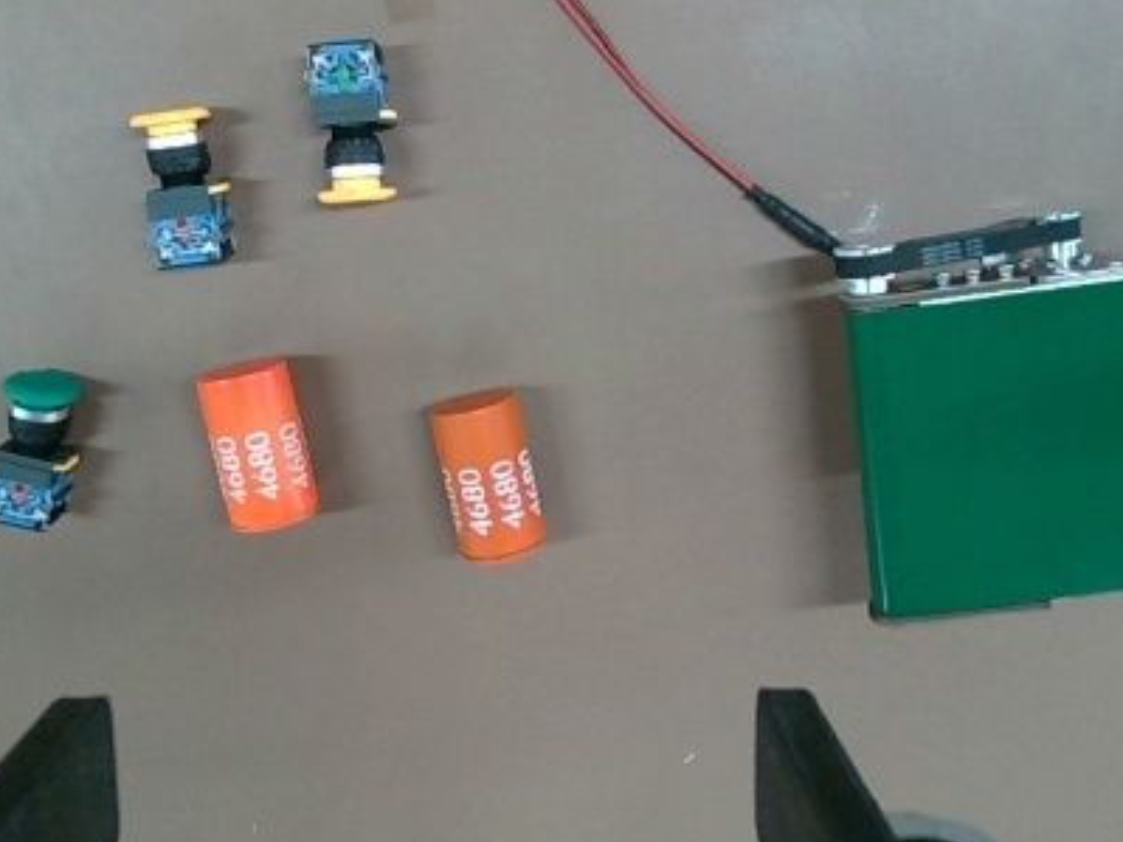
Q1. How broad is the orange cylinder near (260,454)?
A1. 4.5cm

Q2. Estimate the physical length of the orange cylinder near (260,454) from the picture.
A2. 8.4cm

Q3. Where along the depth axis is the green-capped button near (46,390), counting from the camera?
A3. 55.5cm

